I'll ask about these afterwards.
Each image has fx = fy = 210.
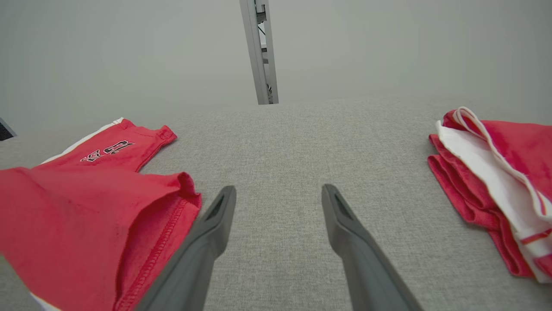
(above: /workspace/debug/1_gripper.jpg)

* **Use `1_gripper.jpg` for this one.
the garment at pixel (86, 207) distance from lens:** 16.4 centimeters
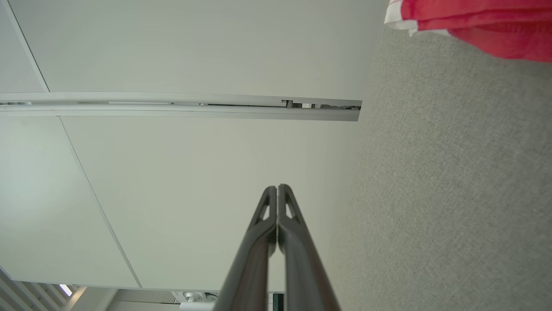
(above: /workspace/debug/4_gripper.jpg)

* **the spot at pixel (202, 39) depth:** 57.9 centimeters
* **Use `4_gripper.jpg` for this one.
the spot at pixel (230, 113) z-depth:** 67.5 centimeters
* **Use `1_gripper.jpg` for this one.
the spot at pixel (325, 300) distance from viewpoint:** 12.8 centimeters
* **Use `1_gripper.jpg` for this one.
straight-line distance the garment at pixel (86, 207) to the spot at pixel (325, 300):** 18.9 centimeters
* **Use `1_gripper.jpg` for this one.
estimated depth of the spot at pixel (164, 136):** 28.2 centimeters
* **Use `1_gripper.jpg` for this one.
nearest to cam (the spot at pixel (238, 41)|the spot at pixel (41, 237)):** The spot at pixel (41, 237)
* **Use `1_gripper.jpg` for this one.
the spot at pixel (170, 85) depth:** 65.1 centimeters
